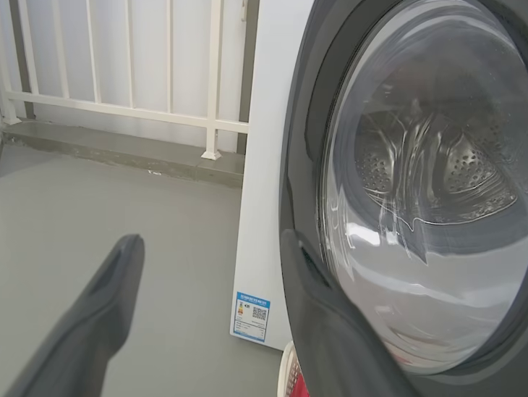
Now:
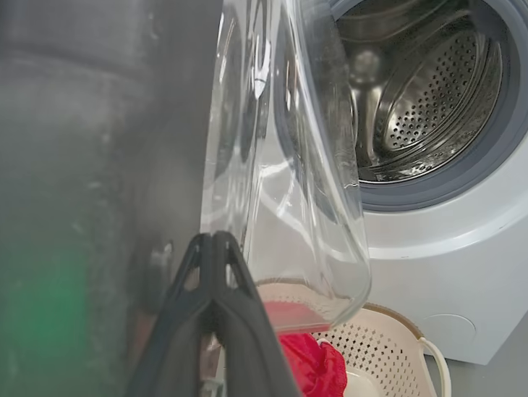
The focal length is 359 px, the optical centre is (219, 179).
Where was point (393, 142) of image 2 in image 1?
[451, 186]
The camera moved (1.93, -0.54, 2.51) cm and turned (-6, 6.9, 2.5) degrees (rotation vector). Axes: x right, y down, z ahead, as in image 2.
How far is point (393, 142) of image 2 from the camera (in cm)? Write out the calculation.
Same point in image 1: (451, 186)
Lens distortion: small
Corrected for the turn = (451, 186) rotated by (6, -6.9, -2.5) degrees = (394, 140)
Shift in y = 140 - 142 = -2 px, too small to triangulate
Depth ≈ 76.2 cm
